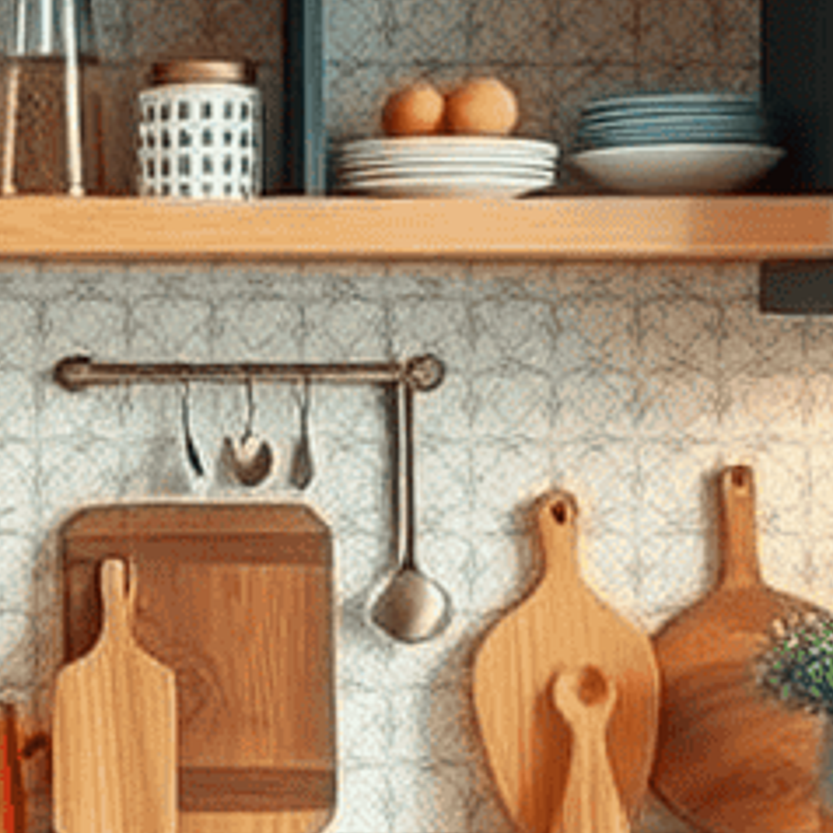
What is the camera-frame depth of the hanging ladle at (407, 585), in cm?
357.4
